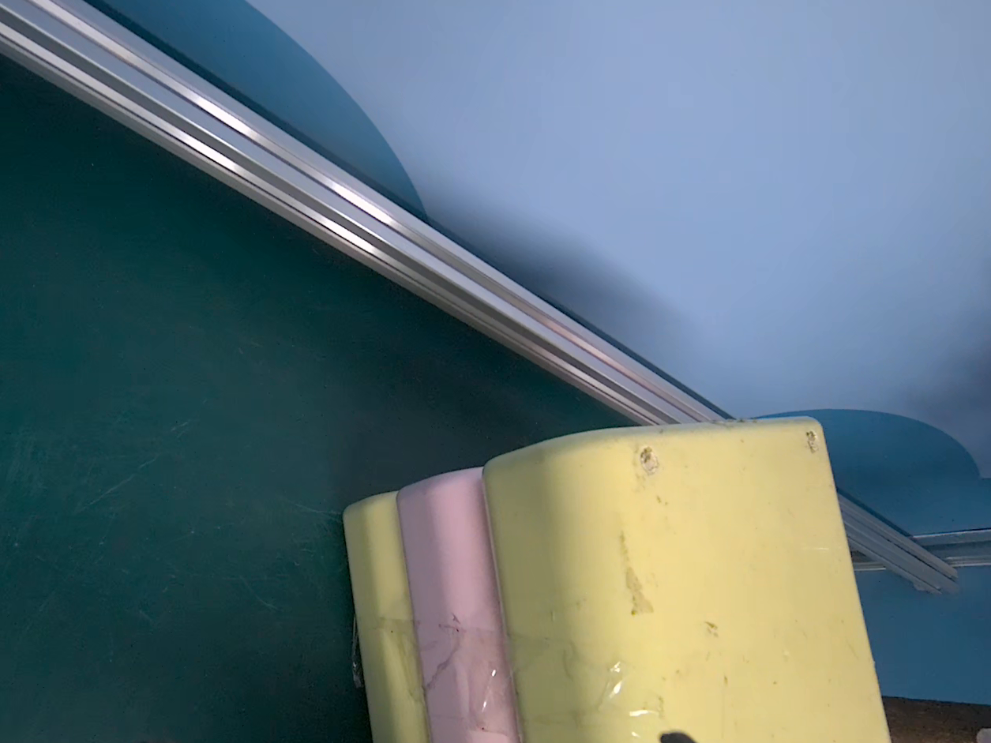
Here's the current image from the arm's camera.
Need the left-right offset of the chest at (679,628) wrt the fingertips. I need it in cm. Leave out the unit. Positive means left.

-9.4

What's the approach-axis offset to the chest at (679,628) from the fingertips in cm? Leave out the unit.

7.9

